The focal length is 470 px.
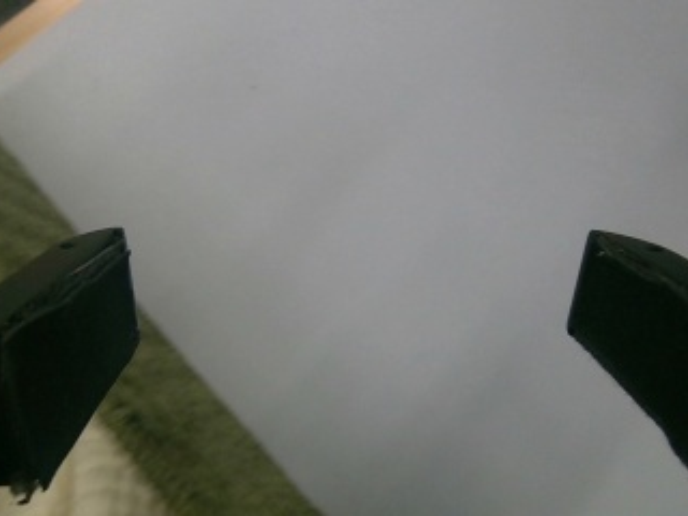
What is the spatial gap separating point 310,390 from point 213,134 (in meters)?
0.16

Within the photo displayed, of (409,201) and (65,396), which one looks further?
(409,201)

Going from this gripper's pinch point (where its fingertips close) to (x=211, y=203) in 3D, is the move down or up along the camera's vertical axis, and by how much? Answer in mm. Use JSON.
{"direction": "up", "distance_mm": 27}

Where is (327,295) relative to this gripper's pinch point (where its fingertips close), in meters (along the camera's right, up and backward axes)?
(-0.009, -0.025, -0.147)

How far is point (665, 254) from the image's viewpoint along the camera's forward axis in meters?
0.08

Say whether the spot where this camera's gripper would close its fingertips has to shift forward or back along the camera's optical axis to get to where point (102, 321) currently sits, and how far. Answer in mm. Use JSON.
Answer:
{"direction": "back", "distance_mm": 30}

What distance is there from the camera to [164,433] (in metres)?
0.15

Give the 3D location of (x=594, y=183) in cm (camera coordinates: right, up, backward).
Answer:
(14.3, 4.3, -27.3)

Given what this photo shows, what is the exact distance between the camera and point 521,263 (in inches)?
10.30

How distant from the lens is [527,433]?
0.793ft

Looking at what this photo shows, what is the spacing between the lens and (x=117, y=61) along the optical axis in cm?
28.7

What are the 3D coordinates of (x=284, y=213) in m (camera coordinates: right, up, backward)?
(-0.034, 0.025, -0.266)

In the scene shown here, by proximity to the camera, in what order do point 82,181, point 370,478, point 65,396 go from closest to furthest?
point 65,396, point 370,478, point 82,181

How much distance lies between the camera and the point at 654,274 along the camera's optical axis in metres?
0.08

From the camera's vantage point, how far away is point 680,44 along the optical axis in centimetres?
29.4

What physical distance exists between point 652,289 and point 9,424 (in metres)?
0.10

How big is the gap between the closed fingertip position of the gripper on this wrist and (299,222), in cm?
15.9

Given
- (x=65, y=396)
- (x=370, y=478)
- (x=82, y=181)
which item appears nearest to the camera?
(x=65, y=396)

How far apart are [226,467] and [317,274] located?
0.372 ft

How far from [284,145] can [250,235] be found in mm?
59

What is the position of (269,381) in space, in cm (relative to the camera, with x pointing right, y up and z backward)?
(-3.9, -6.5, -24.4)

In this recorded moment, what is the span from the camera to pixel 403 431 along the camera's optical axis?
24.0 cm

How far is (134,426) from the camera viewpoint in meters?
0.13

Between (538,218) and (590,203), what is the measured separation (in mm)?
31

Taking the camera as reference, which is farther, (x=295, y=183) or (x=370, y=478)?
(x=295, y=183)

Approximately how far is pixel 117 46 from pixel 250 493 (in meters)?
0.28

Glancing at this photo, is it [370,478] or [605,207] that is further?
[605,207]
